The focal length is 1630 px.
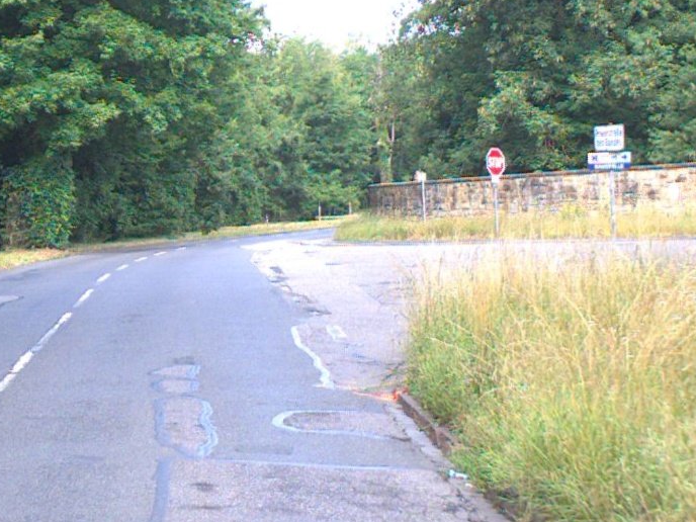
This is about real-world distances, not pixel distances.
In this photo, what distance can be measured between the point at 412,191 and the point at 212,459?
58.5 meters

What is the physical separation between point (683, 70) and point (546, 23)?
8.53 meters

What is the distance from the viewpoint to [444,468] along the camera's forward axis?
10.1 metres

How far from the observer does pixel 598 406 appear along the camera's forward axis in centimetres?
814

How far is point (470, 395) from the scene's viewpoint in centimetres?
1082

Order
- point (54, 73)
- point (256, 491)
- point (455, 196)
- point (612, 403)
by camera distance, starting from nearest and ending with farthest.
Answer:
point (612, 403) < point (256, 491) < point (54, 73) < point (455, 196)

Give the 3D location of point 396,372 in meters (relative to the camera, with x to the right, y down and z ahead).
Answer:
(0.41, 0.93, 14.37)

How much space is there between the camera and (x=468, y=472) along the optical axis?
10108 millimetres

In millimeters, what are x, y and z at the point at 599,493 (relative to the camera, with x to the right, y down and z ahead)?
(1117, 987, 7438)

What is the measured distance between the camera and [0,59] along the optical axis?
5157 cm

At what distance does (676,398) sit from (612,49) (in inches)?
2708

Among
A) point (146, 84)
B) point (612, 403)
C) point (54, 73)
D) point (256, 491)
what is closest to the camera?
point (612, 403)

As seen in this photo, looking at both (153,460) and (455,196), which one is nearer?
(153,460)

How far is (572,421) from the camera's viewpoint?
26.5 feet

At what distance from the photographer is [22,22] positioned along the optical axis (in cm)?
5552

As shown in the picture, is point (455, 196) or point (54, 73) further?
point (455, 196)

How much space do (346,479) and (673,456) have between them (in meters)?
3.13

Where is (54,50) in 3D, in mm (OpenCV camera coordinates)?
(-9909, -6800, 54467)

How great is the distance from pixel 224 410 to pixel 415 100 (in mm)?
68530

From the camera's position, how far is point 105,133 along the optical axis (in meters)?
64.4

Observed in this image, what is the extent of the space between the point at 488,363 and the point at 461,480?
97cm

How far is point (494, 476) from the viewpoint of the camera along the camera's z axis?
960 centimetres
